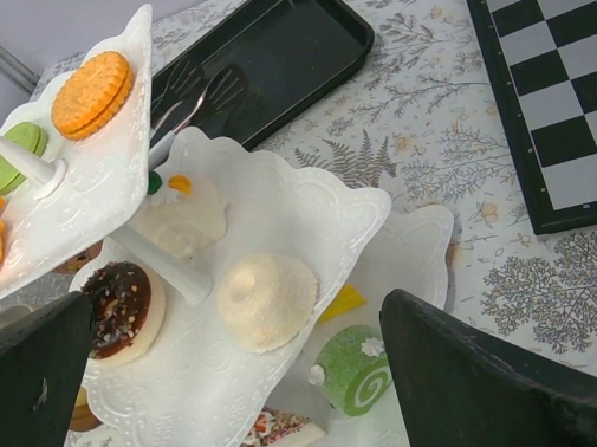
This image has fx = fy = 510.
**Reading the image from its top edge downward, does the chocolate donut at (124, 290) come after the orange cookie at (89, 92)?**
yes

**Moving sideways, through which edge could the orange cookie at (89, 92) leave the frame only after the longer trip: left or right?**
right

**Taking error as where the robot ended minus where it should be, in image x increasing rightward: if it should be at the round white cake at (266, 291) but ended at the orange cookie at (89, 92), is the error negative or positive?**
negative

**Scrolling through this picture from its upper end, which of the round white cake at (266, 291) or the orange cookie at (89, 92) do you come across first?**
the orange cookie

**Is it untrue that the chocolate donut at (124, 290) is not left of the round white cake at (266, 291)?**
yes

